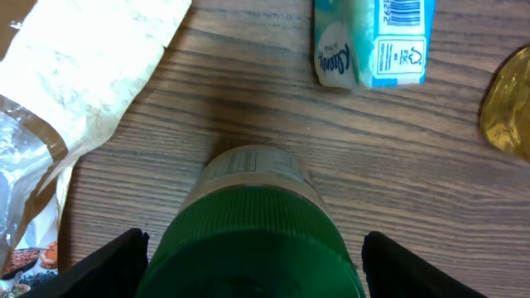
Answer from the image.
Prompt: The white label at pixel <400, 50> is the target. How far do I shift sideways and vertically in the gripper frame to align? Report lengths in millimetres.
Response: right 44 millimeters and up 64 millimeters

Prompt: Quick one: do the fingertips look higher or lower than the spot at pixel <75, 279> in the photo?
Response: higher

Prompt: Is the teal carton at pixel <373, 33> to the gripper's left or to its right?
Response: right

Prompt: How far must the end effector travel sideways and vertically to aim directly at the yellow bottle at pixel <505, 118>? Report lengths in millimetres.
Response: right 119 millimeters and up 30 millimeters

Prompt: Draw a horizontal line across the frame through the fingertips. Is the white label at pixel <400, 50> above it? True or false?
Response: true

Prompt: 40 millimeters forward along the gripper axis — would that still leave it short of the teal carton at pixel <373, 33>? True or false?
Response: false

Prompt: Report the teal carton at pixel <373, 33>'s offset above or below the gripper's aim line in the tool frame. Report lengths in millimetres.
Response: up 69 millimeters

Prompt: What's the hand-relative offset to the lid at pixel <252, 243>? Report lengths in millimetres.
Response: left 2 millimeters, up 23 millimeters and back 23 millimeters

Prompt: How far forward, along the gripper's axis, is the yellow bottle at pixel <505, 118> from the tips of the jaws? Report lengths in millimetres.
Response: ~54 millimeters

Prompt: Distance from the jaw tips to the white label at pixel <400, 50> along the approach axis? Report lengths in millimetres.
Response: ~19 millimeters

